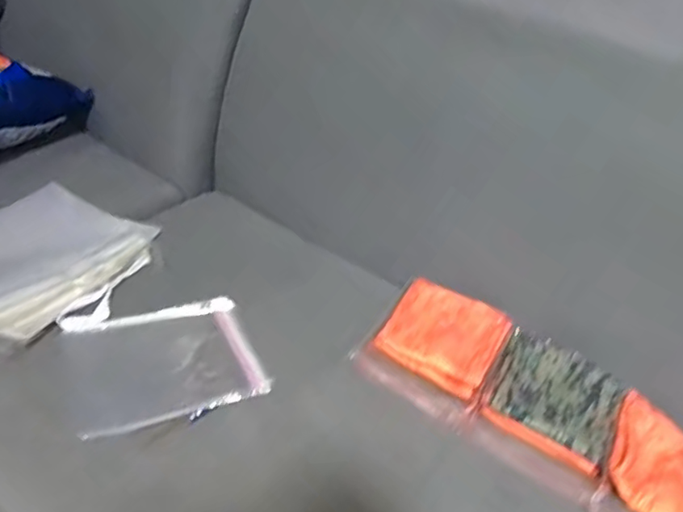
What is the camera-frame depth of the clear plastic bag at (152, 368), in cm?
55.3
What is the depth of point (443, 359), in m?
0.606
